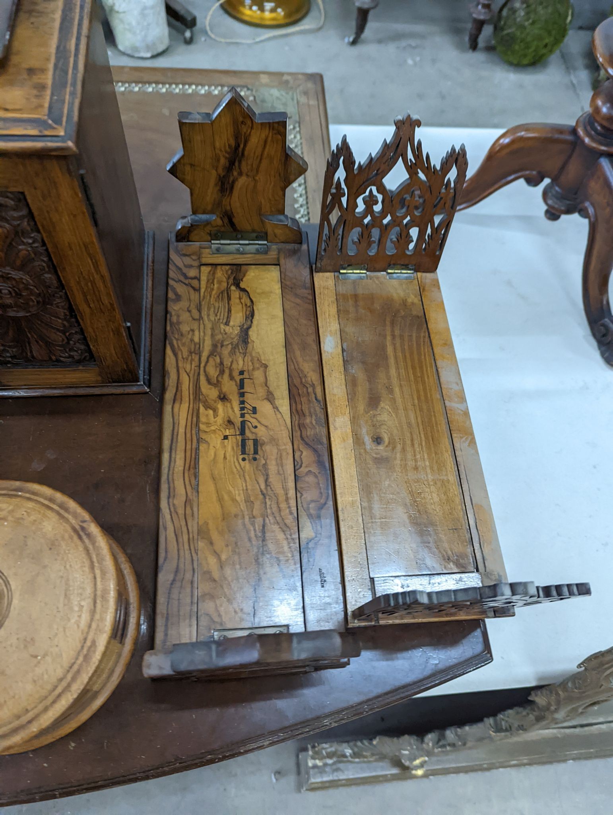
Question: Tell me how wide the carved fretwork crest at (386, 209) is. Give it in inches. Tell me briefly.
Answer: Best guess: 5.7in.

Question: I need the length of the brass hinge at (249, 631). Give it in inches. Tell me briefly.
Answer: Roughly 2.0in at its longest.

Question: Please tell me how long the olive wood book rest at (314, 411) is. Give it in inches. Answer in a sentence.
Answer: It comes to about 16.0in.

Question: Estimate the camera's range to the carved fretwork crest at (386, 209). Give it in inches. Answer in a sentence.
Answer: I'd say 24.6in.

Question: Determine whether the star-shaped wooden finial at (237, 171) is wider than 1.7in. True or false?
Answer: True.

